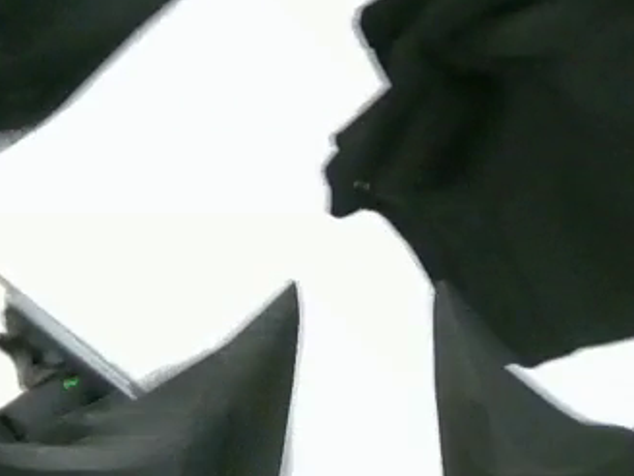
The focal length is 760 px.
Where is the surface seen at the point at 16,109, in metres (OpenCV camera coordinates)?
(-0.083, -0.036, 0.217)

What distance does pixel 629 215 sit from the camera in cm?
27.3

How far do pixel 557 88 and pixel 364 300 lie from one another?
168 millimetres

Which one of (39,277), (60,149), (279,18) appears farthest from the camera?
(39,277)

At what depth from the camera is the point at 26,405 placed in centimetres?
60.6

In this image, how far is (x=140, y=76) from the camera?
0.427 m

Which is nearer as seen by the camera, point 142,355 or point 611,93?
point 611,93

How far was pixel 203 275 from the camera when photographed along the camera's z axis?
0.475 m

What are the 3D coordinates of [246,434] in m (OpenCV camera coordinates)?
(-0.008, 0.024, 0.095)

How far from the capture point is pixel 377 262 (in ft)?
1.238

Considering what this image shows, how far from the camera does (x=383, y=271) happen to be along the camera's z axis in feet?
1.240

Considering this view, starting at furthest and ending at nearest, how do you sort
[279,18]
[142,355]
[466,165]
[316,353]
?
1. [142,355]
2. [316,353]
3. [279,18]
4. [466,165]

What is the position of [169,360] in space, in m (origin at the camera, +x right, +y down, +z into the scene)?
(-0.102, 0.085, 0.549)

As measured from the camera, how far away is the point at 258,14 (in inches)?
13.95

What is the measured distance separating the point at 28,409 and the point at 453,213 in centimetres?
41.5

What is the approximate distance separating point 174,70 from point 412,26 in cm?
15.8

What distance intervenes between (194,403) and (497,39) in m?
0.222

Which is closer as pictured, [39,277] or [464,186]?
[464,186]

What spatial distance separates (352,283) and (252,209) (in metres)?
0.070

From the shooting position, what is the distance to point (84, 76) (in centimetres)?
22.5

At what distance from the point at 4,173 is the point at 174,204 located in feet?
0.608

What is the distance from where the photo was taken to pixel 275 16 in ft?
1.140

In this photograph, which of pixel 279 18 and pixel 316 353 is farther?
pixel 316 353
